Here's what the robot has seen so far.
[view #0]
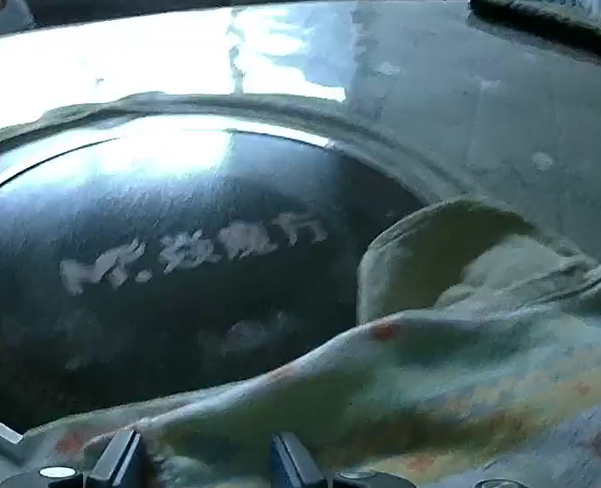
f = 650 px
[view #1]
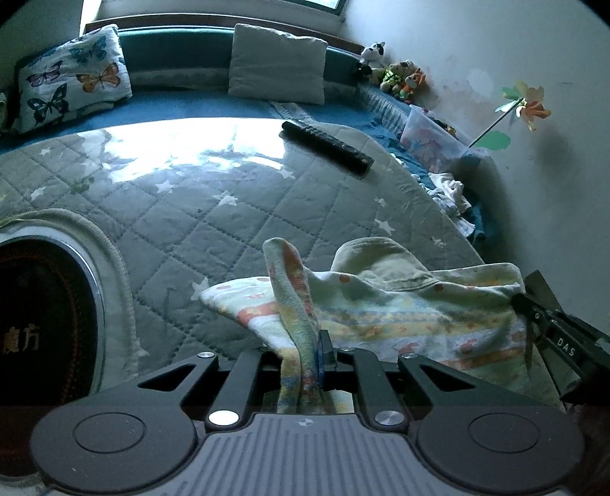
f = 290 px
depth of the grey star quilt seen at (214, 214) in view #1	27.8 centimetres
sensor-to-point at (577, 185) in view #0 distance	34.3 centimetres
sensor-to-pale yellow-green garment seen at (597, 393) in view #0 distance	18.3 centimetres
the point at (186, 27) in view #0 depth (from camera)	51.5 centimetres
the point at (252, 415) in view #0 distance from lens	17.4 centimetres
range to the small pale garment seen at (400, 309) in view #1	23.0 centimetres
